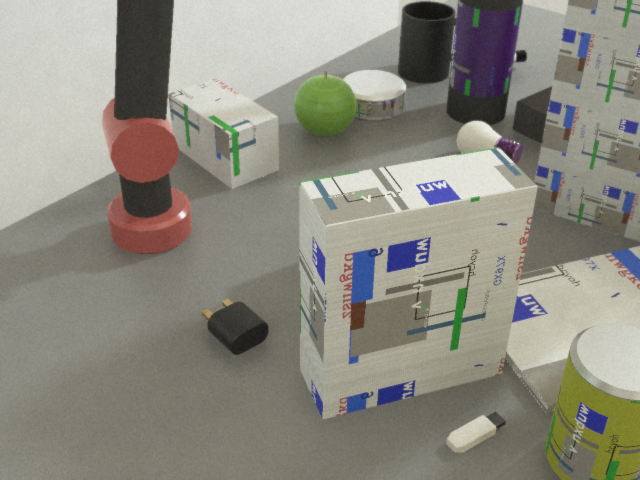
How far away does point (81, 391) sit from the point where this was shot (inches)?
27.5 inches.

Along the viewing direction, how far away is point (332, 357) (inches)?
25.1 inches.

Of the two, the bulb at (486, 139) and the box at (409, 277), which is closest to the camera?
The box.

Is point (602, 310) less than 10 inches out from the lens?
No.

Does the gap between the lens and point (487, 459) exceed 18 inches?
Yes.

